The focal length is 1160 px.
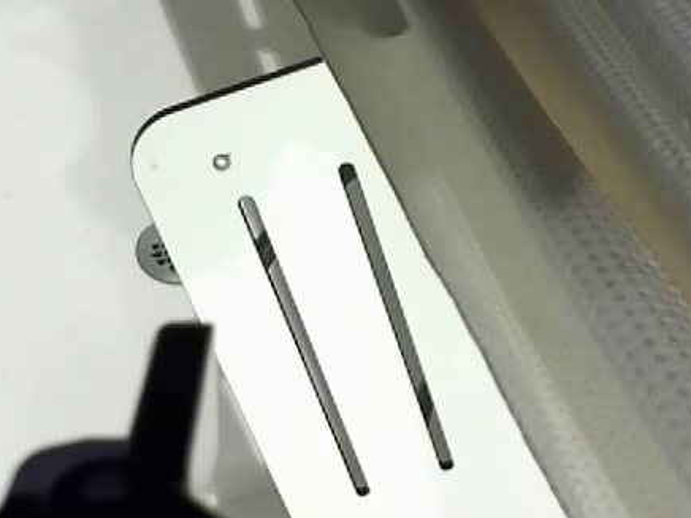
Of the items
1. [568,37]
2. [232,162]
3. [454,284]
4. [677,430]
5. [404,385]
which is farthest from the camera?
[404,385]

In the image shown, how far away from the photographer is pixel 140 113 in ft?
5.209

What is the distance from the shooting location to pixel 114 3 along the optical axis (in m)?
1.497

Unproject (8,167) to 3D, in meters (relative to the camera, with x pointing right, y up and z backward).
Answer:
(-0.468, 0.128, -1.603)

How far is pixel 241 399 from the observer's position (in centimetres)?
117.8

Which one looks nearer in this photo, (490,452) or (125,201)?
(490,452)

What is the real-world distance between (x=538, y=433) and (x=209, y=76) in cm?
116.8

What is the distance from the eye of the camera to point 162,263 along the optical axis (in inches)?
68.16

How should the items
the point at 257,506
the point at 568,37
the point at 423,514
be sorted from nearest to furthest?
the point at 568,37
the point at 423,514
the point at 257,506

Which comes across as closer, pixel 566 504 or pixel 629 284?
pixel 566 504

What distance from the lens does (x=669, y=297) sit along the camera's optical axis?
492 mm

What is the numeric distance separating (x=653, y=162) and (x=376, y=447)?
697 mm

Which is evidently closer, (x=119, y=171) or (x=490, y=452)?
(x=490, y=452)

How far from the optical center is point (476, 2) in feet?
2.799

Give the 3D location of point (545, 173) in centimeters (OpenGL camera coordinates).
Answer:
(10.0, 4.3, -58.1)

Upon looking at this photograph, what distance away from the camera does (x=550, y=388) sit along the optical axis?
1.609 feet

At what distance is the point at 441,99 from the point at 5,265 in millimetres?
1146

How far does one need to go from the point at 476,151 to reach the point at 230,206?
45.4 centimetres

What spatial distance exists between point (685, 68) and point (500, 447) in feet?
2.254

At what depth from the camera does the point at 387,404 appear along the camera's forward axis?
1211mm

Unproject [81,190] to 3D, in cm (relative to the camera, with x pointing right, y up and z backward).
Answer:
(-37.5, 9.7, -164.3)

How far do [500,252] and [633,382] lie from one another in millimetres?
124

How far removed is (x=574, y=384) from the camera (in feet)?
1.576
